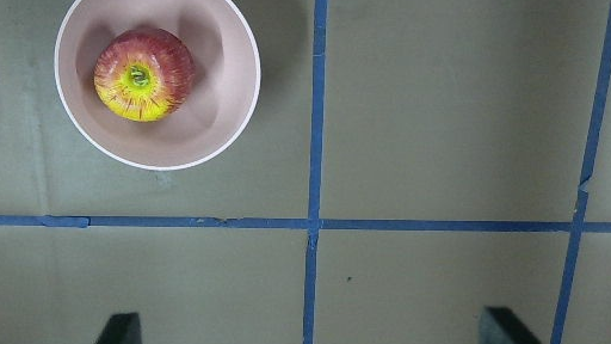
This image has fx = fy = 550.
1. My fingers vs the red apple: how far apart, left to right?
left by 0.100 m
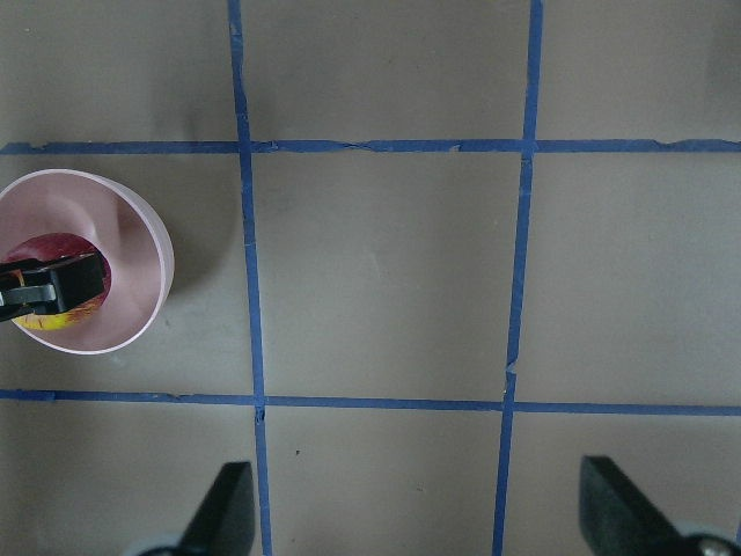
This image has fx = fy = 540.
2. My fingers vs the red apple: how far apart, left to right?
left by 0.259 m
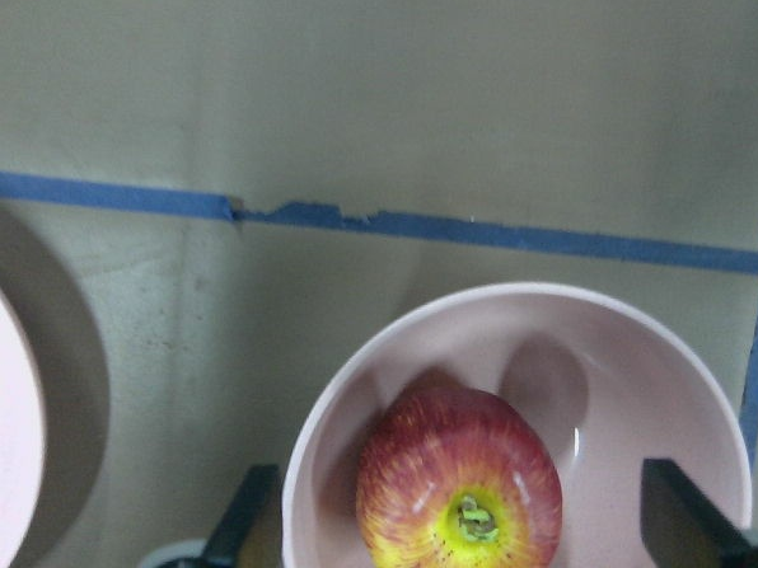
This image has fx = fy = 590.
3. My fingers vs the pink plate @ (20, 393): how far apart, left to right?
left by 0.158 m
